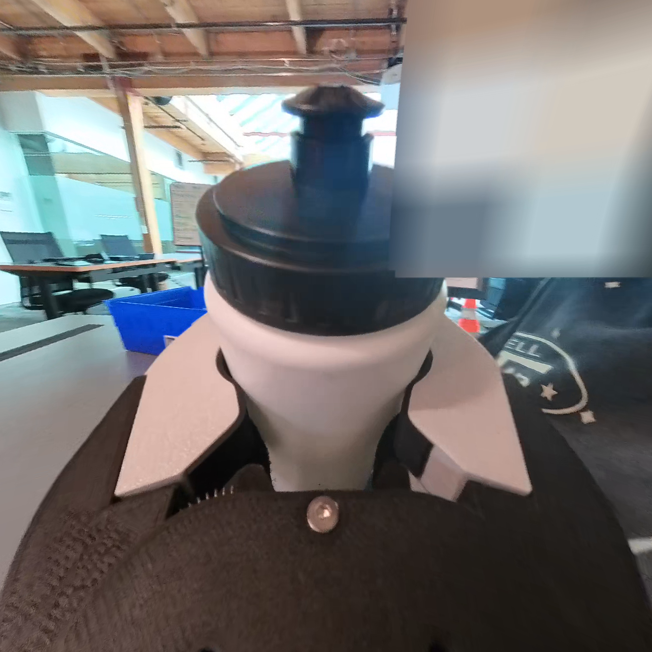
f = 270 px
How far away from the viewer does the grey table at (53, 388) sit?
around 406 mm
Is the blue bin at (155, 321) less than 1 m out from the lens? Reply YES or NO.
YES
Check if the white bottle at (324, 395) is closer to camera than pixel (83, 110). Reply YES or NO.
YES
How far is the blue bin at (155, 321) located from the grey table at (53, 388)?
around 165 mm
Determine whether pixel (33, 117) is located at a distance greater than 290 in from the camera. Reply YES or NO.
NO
